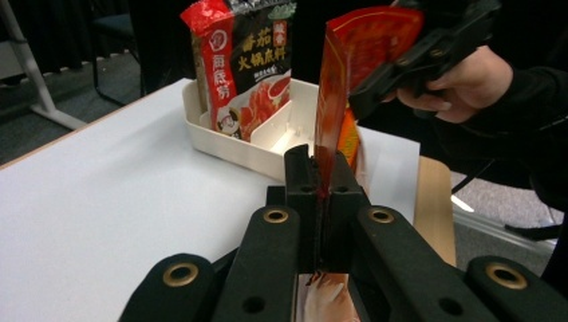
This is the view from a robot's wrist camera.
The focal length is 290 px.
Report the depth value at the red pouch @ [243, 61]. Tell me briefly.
37 centimetres or so.
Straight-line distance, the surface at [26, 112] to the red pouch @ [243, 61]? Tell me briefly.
~184 centimetres
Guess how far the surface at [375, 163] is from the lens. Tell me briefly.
Looks like 45 centimetres.
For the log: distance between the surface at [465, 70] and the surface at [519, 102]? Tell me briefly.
Straight line: 8 centimetres.
